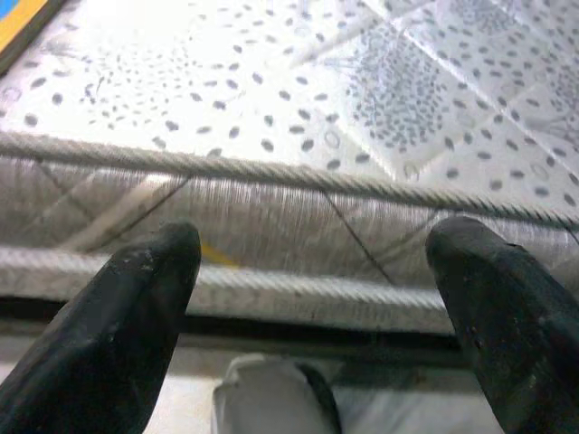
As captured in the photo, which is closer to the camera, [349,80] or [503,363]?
[503,363]

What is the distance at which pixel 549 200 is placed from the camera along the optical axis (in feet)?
0.69

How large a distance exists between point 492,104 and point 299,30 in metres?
0.14

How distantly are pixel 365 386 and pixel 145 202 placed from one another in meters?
0.47

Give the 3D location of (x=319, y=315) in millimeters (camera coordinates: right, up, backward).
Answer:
(23, -77, -290)

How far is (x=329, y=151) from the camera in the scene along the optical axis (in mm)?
203

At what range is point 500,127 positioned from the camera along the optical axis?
230mm

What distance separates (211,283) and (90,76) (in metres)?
0.14

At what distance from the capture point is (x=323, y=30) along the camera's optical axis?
0.806ft

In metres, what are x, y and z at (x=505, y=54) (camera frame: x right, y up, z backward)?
(0.155, 0.118, -0.262)

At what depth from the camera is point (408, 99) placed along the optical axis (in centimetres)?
22.8

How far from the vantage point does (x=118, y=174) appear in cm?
18.3

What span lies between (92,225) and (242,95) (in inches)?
4.31

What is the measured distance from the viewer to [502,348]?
0.07m

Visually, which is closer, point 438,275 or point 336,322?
point 438,275

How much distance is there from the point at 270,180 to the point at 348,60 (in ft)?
0.35

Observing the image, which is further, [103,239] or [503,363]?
[103,239]

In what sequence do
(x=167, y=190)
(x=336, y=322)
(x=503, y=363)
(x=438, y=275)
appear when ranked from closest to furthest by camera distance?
(x=503, y=363) → (x=438, y=275) → (x=167, y=190) → (x=336, y=322)

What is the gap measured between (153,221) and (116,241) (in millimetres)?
29

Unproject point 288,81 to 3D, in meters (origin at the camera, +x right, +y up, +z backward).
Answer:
(-0.002, 0.083, -0.221)

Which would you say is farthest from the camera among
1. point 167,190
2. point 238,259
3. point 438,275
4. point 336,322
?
point 336,322

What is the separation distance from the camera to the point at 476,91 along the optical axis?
0.24 metres

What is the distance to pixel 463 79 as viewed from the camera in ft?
0.80
